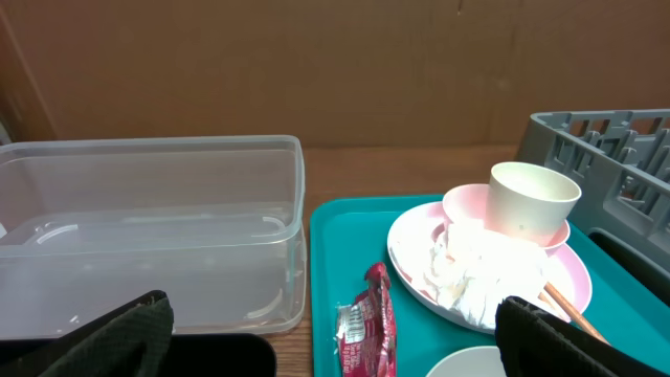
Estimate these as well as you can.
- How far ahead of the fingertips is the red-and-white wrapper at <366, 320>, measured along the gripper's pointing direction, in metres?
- 0.128 metres.
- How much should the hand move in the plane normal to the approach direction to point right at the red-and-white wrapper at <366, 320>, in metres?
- 0.025 metres right; 0.142 metres down.
